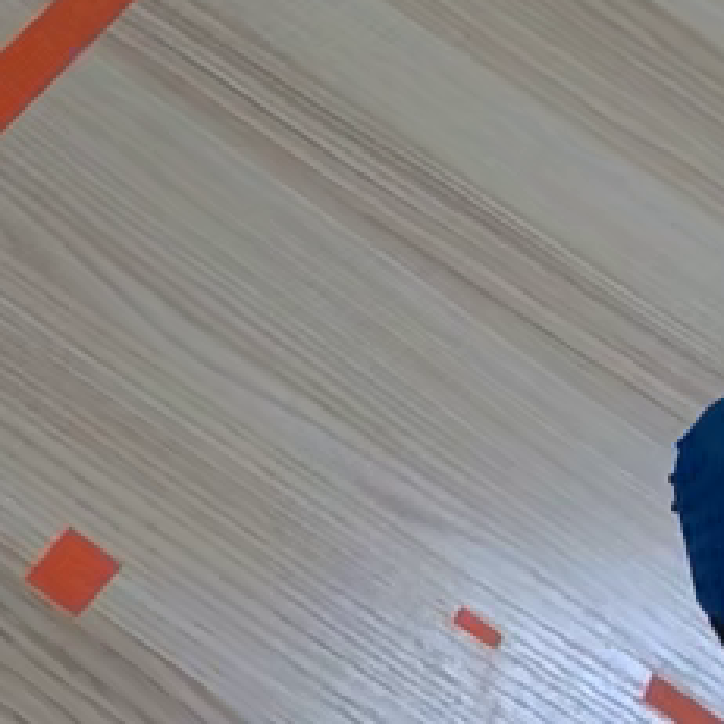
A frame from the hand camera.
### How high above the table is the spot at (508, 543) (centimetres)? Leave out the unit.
0.0

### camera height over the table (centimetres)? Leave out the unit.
35.0

